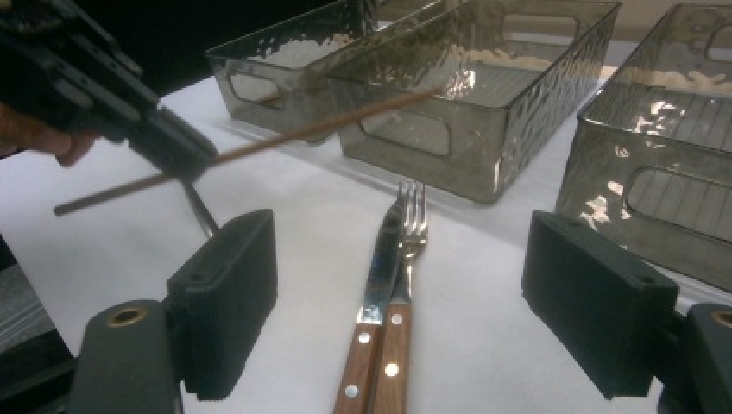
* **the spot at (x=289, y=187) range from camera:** 321 millimeters
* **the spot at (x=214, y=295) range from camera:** 61 millimeters
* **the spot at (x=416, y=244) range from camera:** 244 millimeters
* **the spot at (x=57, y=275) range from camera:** 273 millimeters
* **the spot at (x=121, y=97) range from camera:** 216 millimeters
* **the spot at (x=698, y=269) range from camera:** 194 millimeters
